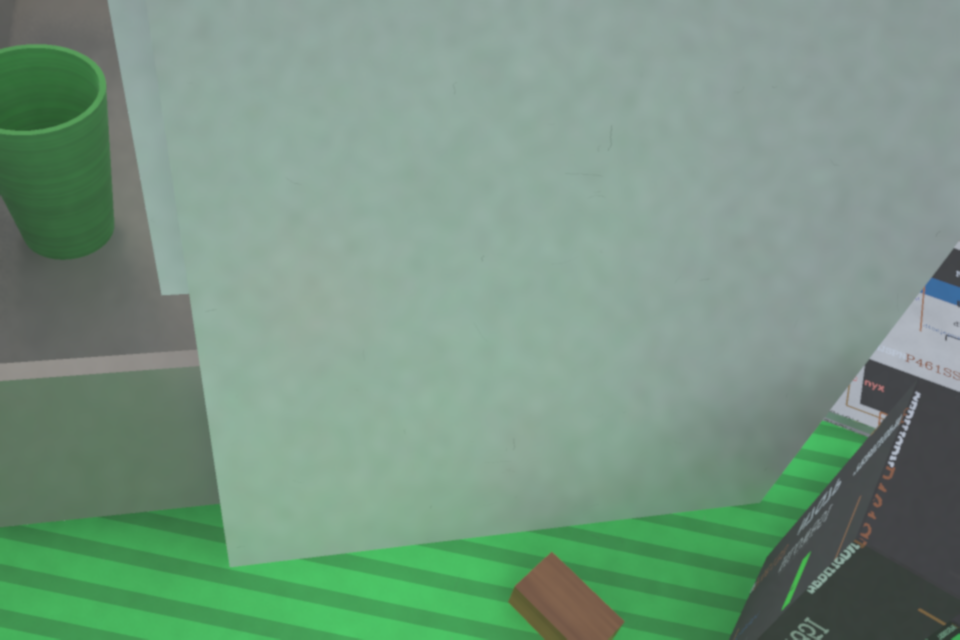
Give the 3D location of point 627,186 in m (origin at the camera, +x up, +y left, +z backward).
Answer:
(0.042, -0.046, -0.303)

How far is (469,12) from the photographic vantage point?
0.24 meters

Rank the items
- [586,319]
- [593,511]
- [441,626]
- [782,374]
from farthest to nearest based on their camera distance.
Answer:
[593,511], [441,626], [782,374], [586,319]

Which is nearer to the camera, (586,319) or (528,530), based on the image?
(586,319)

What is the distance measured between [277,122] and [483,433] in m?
0.19

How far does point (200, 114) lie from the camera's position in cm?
24.9

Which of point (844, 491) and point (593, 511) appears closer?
point (844, 491)

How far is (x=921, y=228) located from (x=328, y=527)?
282mm

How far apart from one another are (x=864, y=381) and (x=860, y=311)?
0.668 feet

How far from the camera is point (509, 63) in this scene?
0.839 feet

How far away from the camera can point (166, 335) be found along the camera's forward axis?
0.51 m

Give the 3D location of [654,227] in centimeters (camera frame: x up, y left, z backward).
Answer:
(3.1, -5.8, -32.1)

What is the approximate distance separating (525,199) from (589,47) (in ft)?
0.19

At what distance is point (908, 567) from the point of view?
322 mm

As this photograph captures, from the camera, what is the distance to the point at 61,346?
1.641 ft

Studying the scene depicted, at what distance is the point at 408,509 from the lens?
447mm

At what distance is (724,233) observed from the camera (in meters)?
0.33
